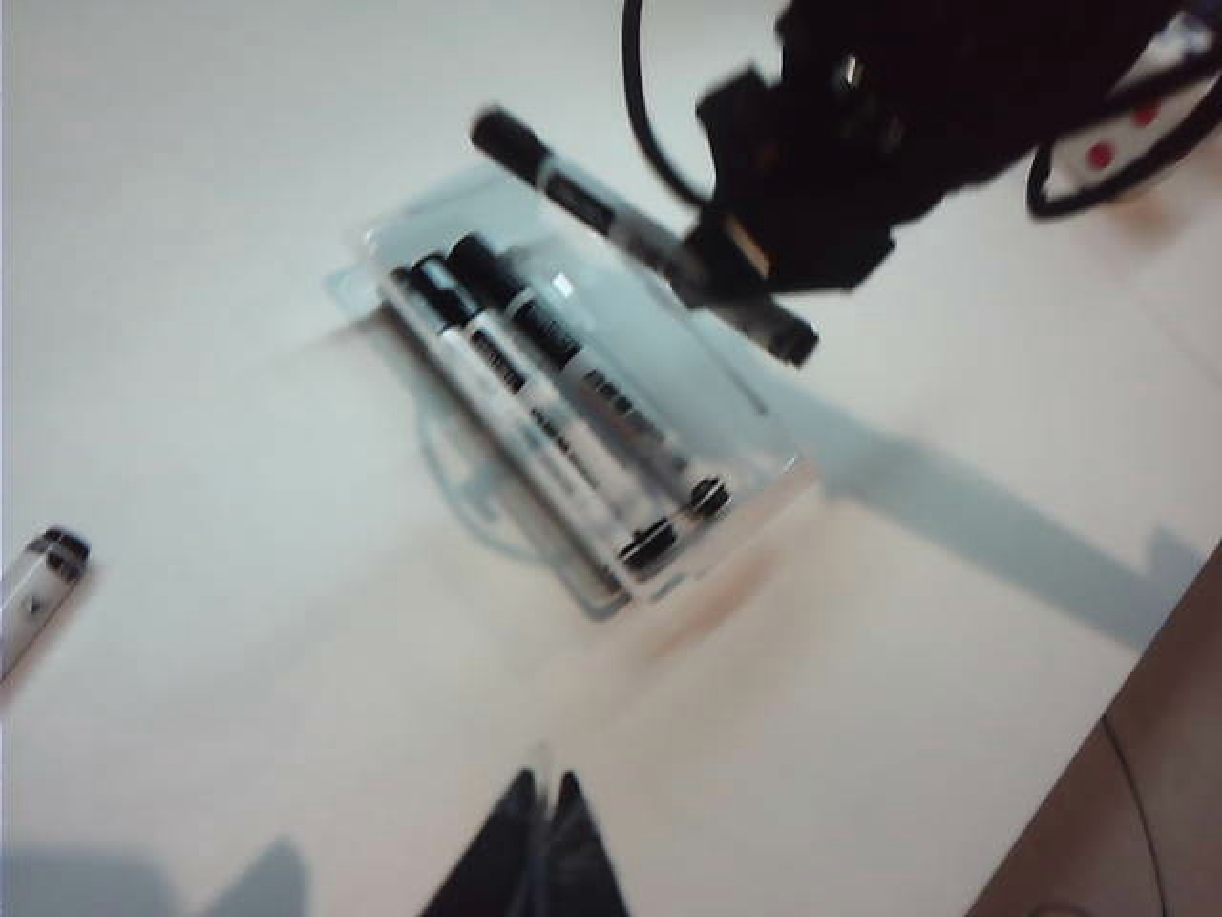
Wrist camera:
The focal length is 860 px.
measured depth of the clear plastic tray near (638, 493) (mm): 316
